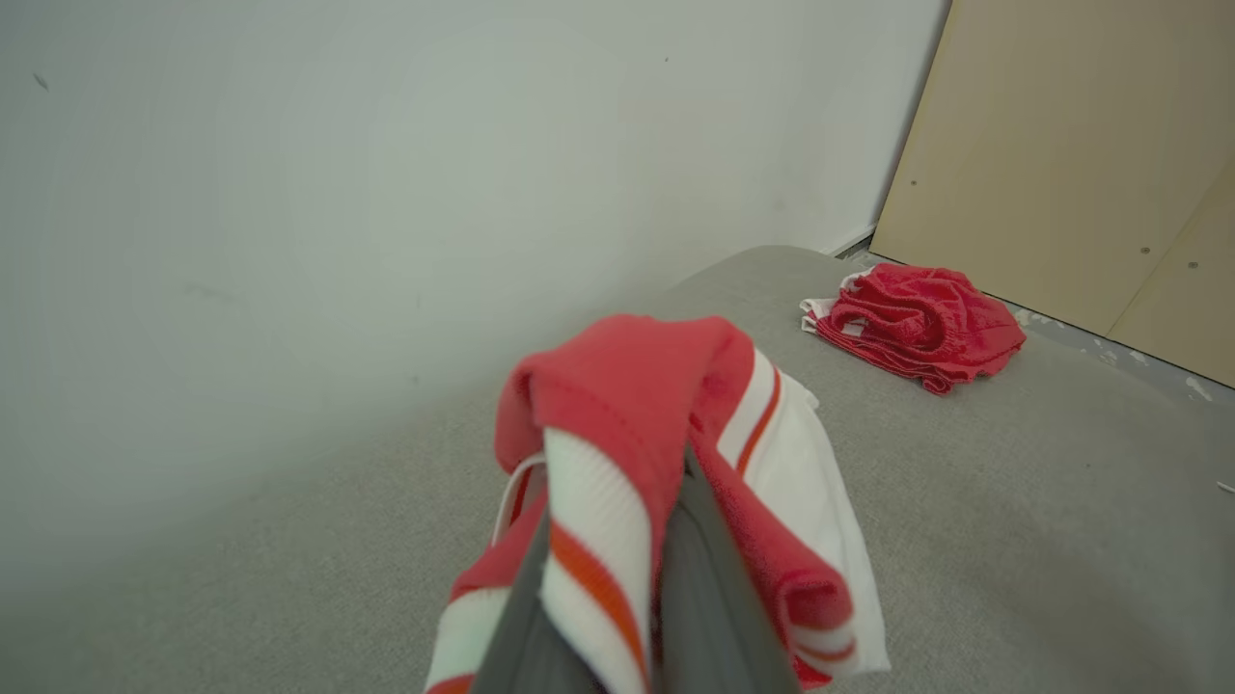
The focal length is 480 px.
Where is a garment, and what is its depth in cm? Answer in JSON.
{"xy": [915, 321], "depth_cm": 38.8}
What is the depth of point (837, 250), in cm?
128.5
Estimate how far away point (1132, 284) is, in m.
1.10
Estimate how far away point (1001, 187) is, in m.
1.20
